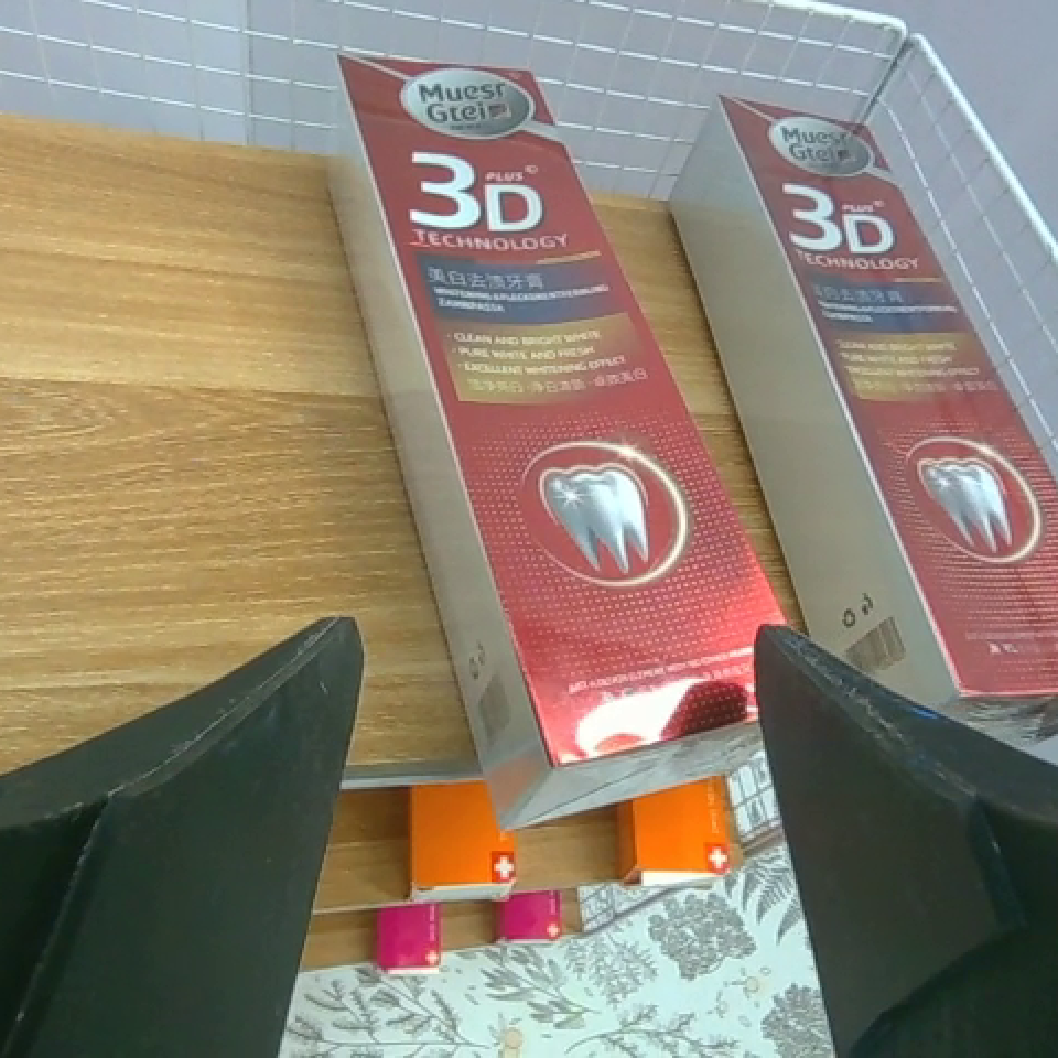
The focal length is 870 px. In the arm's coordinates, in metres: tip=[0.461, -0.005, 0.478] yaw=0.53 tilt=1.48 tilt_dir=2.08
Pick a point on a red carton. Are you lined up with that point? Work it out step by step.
Red carton: at (940, 556)
Spot straight below the gripper: (551, 645)
Gap right in the picture ≈ 0.085 m
Gap up in the picture ≈ 0.032 m
Picture right, in the arm's axes = (cos(yaw), sin(yaw)) = (cos(0.53), sin(0.53)) = (0.863, 0.506)
Picture up, in the arm's axes = (-sin(yaw), cos(yaw)) = (-0.506, 0.863)
Move = gap right × picture right + gap up × picture up = 0.085 × (0.863, 0.506) + 0.032 × (-0.506, 0.863) = (0.057, 0.071) m
New position = tip + move = (0.461, -0.005) + (0.057, 0.071) = (0.518, 0.066) m
Length of the move = √(0.057² + 0.071²) = 0.091 m
Lined up (within 0.02 m)? 0.091 ≥ 0.02, so no
